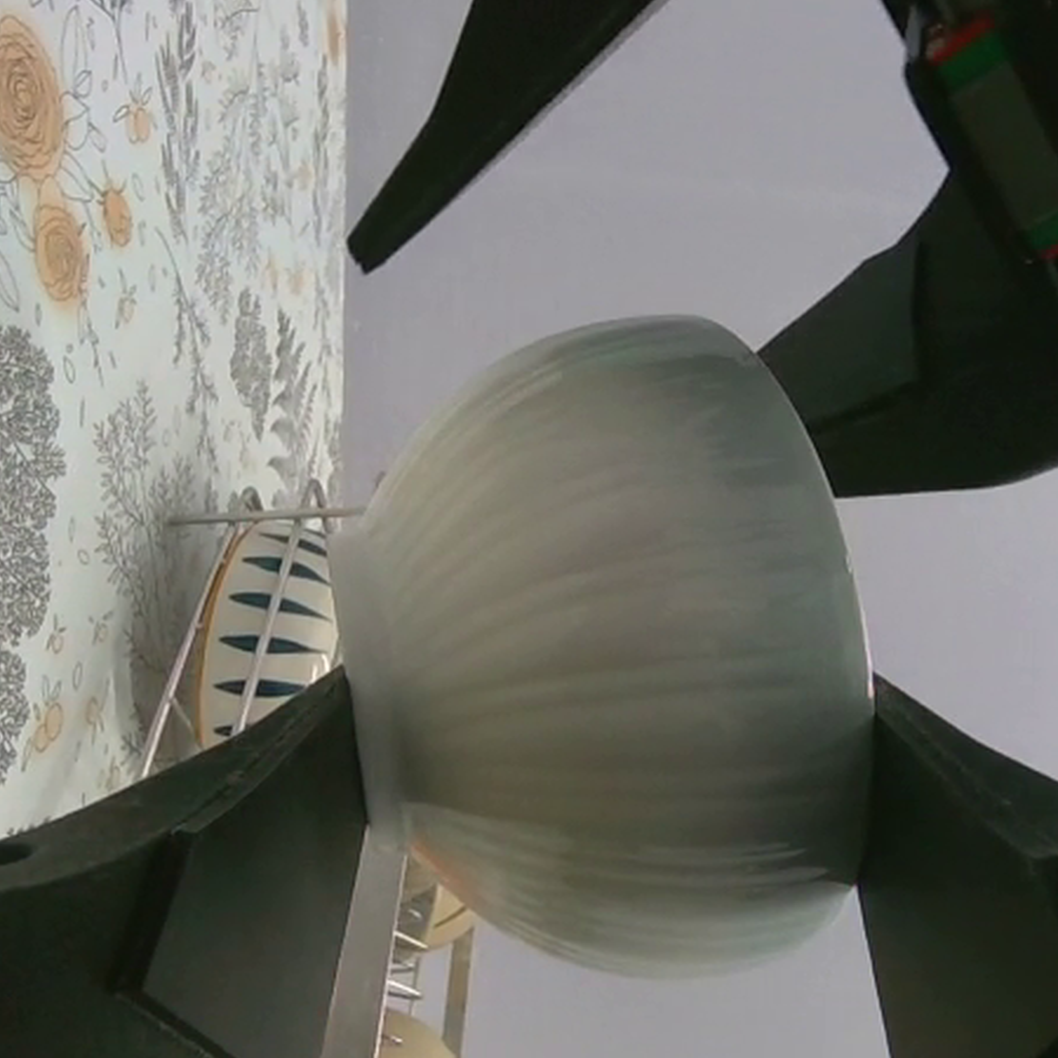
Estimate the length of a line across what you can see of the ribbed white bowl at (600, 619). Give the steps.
Physical size ~ 9.5 cm
Edge pixels: (551, 338), (659, 973)
Apparent size = sqrt((659 - 551)**2 + (973 - 338)**2) = 644 px
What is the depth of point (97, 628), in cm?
30.8
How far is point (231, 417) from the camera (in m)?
0.419
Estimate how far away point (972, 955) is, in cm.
9.0
